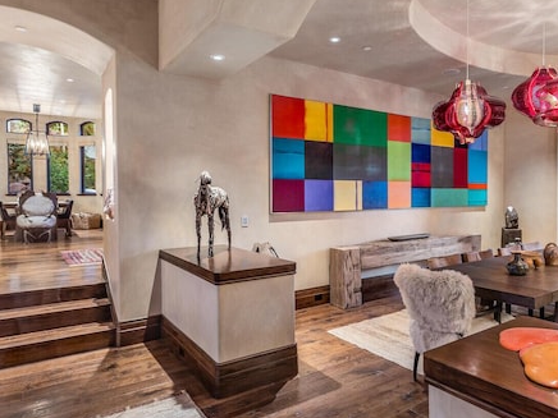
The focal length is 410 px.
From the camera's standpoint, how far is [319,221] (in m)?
5.32

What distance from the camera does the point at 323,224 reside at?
535 cm

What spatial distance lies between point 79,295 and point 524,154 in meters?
7.10

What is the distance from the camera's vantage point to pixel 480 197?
6920 mm

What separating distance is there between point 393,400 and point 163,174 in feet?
9.58

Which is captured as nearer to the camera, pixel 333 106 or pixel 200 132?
pixel 200 132

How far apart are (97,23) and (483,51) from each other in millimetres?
4324

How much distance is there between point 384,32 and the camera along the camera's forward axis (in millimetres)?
4011

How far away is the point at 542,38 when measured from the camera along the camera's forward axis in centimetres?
465

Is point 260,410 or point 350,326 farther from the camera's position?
point 350,326

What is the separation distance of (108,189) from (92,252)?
2.54m

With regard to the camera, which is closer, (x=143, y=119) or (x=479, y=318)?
(x=479, y=318)

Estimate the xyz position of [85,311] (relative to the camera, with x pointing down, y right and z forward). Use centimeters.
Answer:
(99, -185, 426)

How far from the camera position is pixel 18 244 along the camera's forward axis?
8173mm

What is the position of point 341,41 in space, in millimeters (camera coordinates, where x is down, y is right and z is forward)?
(-1792, 675, 4307)

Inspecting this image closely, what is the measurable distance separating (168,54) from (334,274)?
3.13m

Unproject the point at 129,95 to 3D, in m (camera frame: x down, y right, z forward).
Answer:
(-1.07, -1.37, 4.02)

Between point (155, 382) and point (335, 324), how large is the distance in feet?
6.56

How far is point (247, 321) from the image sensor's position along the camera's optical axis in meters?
3.15

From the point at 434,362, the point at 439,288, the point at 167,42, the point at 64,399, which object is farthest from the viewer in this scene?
the point at 167,42

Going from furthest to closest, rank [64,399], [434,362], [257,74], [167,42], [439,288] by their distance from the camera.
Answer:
[257,74] > [167,42] > [64,399] > [439,288] > [434,362]

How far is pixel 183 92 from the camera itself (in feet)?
14.1

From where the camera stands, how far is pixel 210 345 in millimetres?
3167
